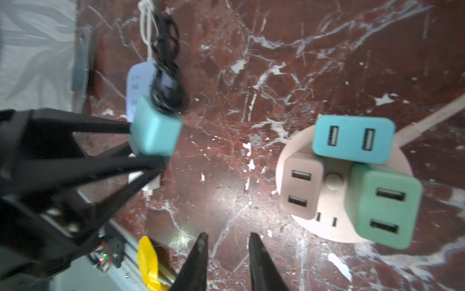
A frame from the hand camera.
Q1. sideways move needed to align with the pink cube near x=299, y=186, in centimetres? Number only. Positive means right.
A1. 5.2

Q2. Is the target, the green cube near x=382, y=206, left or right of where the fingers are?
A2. right

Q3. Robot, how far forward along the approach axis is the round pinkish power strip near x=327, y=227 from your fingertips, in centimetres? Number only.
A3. 4.2

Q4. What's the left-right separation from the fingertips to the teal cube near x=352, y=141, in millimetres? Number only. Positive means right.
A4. 78

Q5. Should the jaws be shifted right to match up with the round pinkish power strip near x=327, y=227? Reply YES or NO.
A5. YES.

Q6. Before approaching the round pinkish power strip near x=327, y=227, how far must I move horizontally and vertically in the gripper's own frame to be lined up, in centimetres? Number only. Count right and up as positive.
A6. 9.2, -4.1

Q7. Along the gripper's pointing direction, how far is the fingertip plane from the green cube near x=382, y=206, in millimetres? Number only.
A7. 10

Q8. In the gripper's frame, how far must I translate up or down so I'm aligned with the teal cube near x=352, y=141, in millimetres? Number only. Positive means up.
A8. 45

